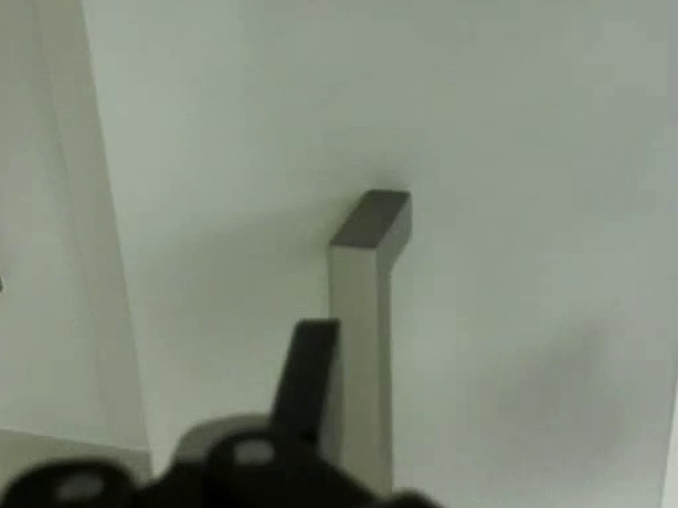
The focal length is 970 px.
how far away is the open drawer seen at (493, 58) from the camera in this shot
A. 0.58 meters B. 0.36 meters C. 0.22 meters
Answer: C
What's the length of the vector from pixel (407, 463) to the drawer handle seen at (360, 331)?
A. 0.07 meters B. 0.05 meters C. 0.04 meters
Answer: A
depth from camera for the drawer handle seen at (360, 331)
A. 0.14 meters B. 0.23 meters
Answer: B
Can you see whether pixel (31, 205) or pixel (505, 217) is farther from the camera?
A. pixel (505, 217) B. pixel (31, 205)
Answer: B
Please compare pixel (301, 450) and pixel (76, 439) and say which is nearer to the camera.
A. pixel (76, 439) B. pixel (301, 450)
Answer: B
Along the viewing direction, how far away is pixel (407, 463)?
A. 0.43 meters B. 0.29 meters
Answer: B
